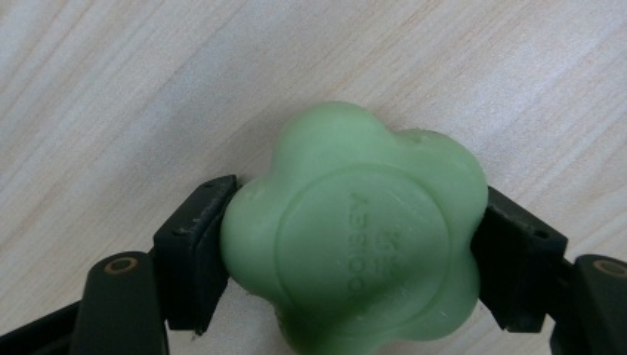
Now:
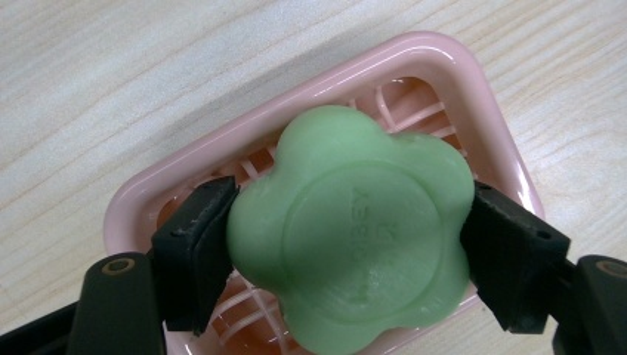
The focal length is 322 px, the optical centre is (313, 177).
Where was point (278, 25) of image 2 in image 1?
out of view
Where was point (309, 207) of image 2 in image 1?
moved
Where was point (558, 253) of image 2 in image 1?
on the gripper
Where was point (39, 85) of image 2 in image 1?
out of view
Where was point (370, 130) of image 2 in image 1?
moved
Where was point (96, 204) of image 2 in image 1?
out of view
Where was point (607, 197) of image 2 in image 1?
out of view
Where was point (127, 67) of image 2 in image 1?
out of view
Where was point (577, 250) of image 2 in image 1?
out of view
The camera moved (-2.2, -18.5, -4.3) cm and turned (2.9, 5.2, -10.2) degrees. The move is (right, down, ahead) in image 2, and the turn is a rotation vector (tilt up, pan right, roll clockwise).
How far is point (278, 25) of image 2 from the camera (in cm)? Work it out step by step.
Same point in image 1: out of view, so can't triangulate
Estimated depth ≈ 11.9 cm
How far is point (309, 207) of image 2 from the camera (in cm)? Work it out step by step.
Same point in image 1: it moved, so can't triangulate
Estimated depth ≈ 6.9 cm
